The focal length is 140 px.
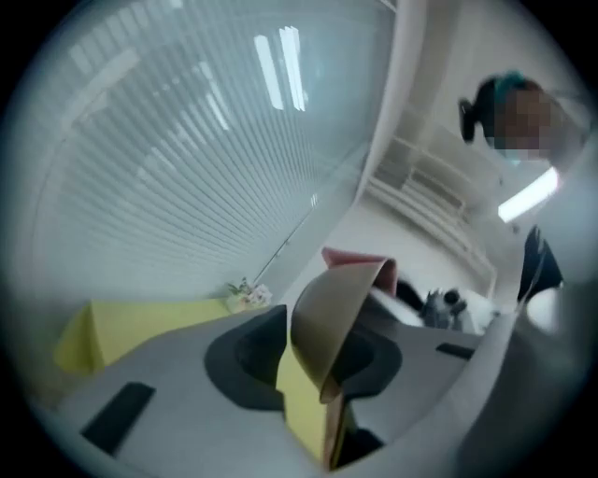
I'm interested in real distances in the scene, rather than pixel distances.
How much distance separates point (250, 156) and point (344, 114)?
564mm

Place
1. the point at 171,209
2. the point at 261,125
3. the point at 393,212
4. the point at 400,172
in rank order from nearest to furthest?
the point at 171,209
the point at 261,125
the point at 400,172
the point at 393,212

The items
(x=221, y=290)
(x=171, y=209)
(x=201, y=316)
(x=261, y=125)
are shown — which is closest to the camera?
(x=171, y=209)

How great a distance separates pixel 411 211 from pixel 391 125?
118.4cm

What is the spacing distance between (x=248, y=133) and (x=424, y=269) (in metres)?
2.638

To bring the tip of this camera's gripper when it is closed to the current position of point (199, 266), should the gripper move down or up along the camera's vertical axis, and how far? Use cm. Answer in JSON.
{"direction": "down", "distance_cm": 4.9}

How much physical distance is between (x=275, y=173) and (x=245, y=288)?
503 mm

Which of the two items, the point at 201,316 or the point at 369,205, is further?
the point at 369,205

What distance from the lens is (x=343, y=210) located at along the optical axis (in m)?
1.797

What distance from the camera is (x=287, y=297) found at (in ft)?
5.825

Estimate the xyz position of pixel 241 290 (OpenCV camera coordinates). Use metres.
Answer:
(-0.253, 0.232, 0.570)

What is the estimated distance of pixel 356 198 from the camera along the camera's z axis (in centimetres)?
195.7

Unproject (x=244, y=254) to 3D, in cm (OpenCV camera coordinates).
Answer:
(-25.6, 7.7, 62.7)

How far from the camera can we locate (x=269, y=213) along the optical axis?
609mm

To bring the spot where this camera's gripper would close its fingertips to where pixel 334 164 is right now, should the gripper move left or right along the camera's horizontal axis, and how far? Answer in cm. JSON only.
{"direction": "right", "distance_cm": 21.8}

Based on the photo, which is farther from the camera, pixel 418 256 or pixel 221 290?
pixel 418 256

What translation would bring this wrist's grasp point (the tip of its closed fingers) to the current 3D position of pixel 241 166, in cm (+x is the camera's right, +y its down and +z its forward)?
(-17.7, -26.2, 25.8)

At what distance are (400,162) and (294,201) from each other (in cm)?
223.2

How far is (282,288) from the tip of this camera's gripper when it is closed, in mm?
1514

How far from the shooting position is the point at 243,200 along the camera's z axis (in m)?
0.451

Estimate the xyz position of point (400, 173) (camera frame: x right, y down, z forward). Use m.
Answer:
(1.573, -1.015, 1.814)

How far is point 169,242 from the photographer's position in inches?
12.00

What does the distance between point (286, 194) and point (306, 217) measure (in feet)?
1.128

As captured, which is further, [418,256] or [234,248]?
[418,256]

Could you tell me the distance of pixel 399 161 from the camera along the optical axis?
1.828 metres

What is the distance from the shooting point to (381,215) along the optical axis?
2.070m

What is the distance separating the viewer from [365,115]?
2.373 feet
